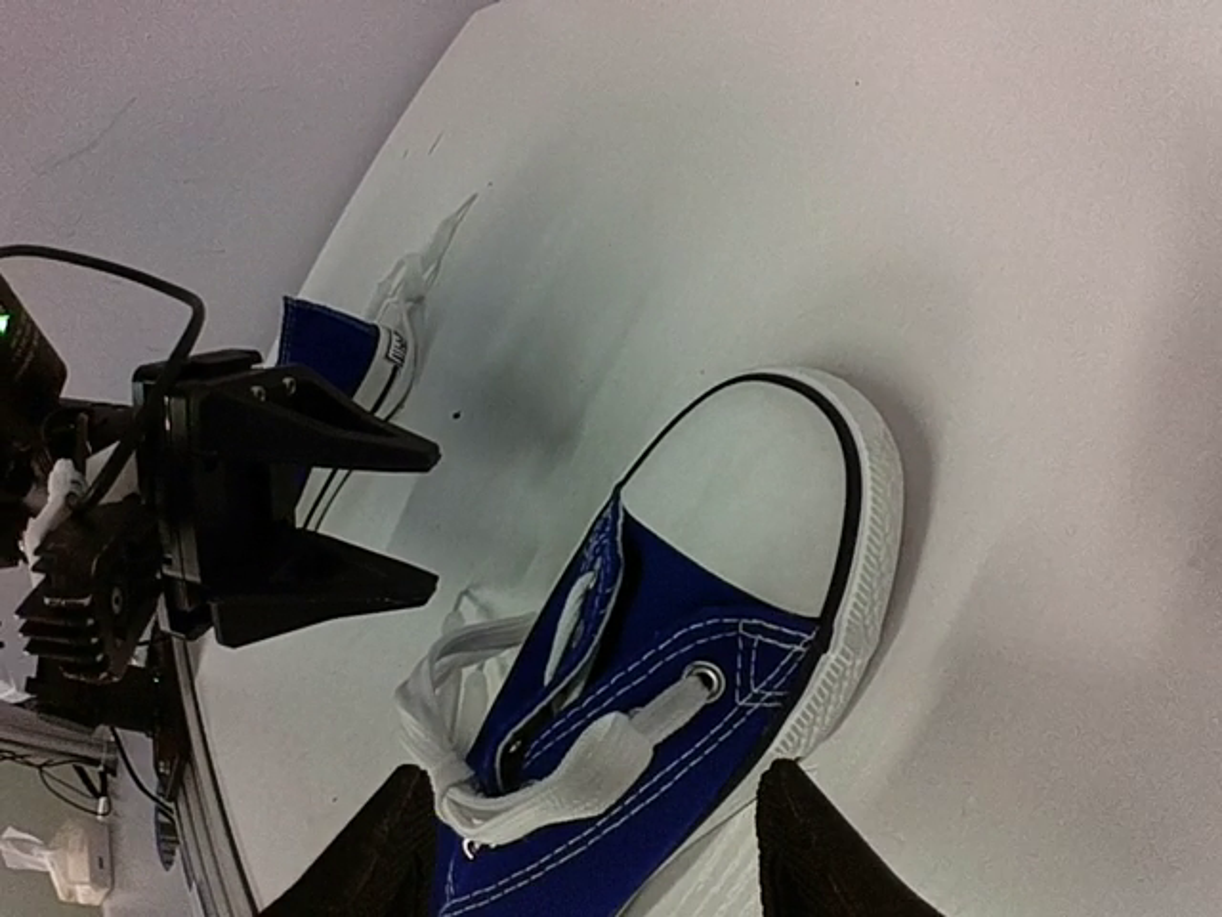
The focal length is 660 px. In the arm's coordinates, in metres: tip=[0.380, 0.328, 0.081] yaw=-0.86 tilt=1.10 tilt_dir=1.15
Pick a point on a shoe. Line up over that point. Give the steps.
Shoe: pixel (701, 640)
Where the gripper would land: (814, 770)
Offset right in the picture ≈ -0.004 m
Offset up in the picture ≈ 0.030 m
Picture right, in the arm's axes = (cos(yaw), sin(yaw)) = (cos(-0.86), sin(-0.86)) = (0.652, -0.758)
Picture up, in the arm's axes = (-sin(yaw), cos(yaw)) = (0.758, 0.652)
Move = offset right × picture right + offset up × picture up = -0.004 × (0.652, -0.758) + 0.030 × (0.758, 0.652) = (0.020, 0.023) m
Goal = tip + move = (0.380, 0.328) + (0.020, 0.023) = (0.400, 0.351) m
Length of the move = √(0.020² + 0.023²) = 0.030 m
Lined up already (within 0.02 m)? 0.030 ≥ 0.02, so no
